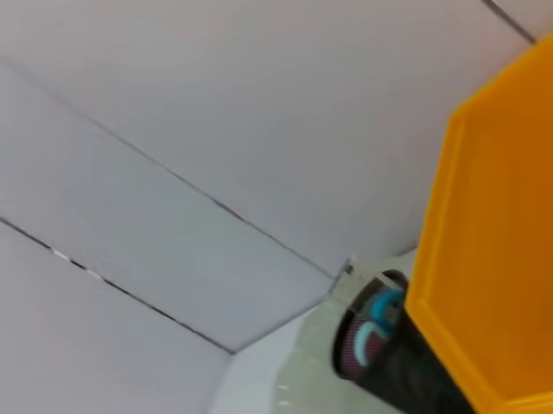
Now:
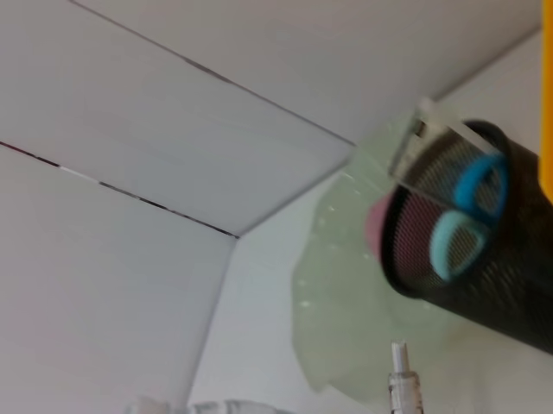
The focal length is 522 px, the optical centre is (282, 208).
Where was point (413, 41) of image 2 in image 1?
[381, 209]
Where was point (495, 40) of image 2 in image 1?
hidden
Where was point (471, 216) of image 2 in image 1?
[381, 326]
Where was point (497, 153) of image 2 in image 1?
[400, 289]
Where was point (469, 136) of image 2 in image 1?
[384, 279]
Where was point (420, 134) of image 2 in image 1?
[349, 272]
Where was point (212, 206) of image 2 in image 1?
[215, 321]
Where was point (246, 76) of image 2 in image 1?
[258, 218]
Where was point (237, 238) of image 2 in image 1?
[232, 354]
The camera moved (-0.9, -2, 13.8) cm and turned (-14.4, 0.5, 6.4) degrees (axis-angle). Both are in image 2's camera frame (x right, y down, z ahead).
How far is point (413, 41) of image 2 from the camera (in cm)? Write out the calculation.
Match in image 1: (381, 209)
Lens distortion: small
Without the rotation = (381, 209) rotated by (14.4, -0.5, -6.4) degrees = (372, 64)
Parallax in x = 372 - 413 = -41 px
Pixels from centre = 372 - 282 = 90 px
Depth = (focal length × move right - pixels from centre × move ahead) / parallax = (522 × (-0.9) - 90 × 13.8) / (-41) = (-469.8 - 1242) / (-41) = -1711.8 / (-41) = 41.8 cm
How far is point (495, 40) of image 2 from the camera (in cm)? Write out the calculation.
Match in image 1: hidden, so can't triangulate
Depth by eye ≈ 40.3 cm
